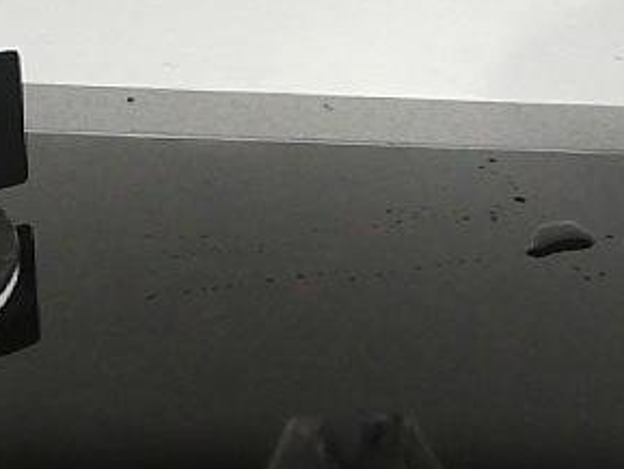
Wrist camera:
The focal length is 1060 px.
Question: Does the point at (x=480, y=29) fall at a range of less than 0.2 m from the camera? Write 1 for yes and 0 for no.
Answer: 0

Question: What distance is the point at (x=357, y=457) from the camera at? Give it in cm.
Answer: About 10.9 cm.

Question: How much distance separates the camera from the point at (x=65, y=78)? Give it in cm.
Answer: 57.1 cm or so.

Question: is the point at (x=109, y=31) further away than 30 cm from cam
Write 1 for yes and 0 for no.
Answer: 1

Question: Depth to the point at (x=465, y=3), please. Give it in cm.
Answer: Close to 54.7 cm.

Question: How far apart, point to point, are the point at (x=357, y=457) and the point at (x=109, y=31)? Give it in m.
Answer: Somewhere around 0.481 m.

